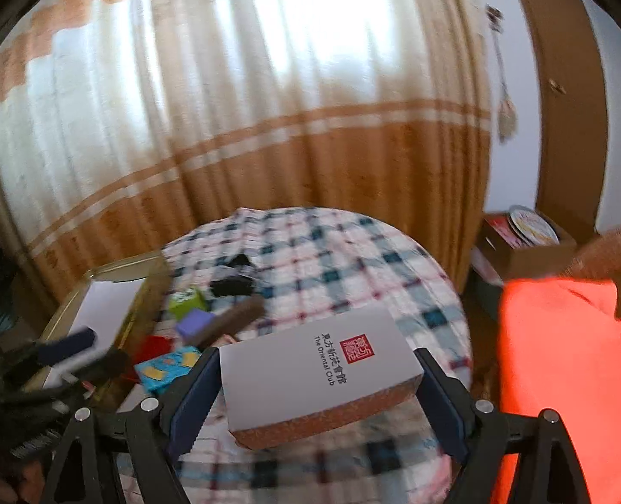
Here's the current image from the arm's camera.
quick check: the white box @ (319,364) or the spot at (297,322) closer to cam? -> white box @ (319,364)
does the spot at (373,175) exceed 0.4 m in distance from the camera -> yes
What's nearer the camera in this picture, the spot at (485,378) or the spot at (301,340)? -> spot at (301,340)
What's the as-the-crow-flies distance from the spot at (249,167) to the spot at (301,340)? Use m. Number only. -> 0.614
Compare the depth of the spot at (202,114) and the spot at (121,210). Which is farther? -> spot at (121,210)
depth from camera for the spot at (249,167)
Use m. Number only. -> 0.639
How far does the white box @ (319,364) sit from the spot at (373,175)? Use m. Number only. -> 0.733
